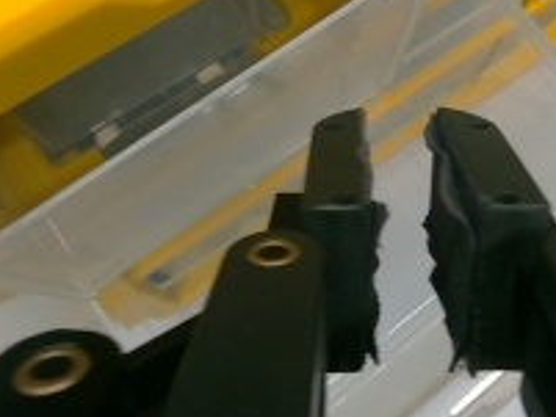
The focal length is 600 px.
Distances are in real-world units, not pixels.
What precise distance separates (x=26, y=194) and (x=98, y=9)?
108 mm

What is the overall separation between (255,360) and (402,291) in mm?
349

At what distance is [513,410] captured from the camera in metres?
0.38

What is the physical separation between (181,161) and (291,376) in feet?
0.30

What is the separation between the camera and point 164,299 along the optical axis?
34.6cm

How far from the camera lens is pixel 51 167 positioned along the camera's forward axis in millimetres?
205

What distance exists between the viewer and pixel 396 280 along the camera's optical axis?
1.309ft

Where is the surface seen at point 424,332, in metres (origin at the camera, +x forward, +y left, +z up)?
(0.391, -0.098, -0.082)

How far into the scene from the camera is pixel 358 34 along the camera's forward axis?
0.466 feet

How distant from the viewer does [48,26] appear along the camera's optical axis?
102 millimetres

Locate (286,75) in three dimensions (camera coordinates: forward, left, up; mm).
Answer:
(134, -2, 30)

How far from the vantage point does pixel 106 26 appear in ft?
0.36

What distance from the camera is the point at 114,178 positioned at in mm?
129

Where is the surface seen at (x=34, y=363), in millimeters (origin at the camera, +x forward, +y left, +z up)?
(68, 25, -16)

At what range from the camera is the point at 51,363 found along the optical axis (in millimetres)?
69

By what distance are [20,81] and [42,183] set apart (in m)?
0.10

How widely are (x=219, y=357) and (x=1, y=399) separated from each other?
0.02 metres
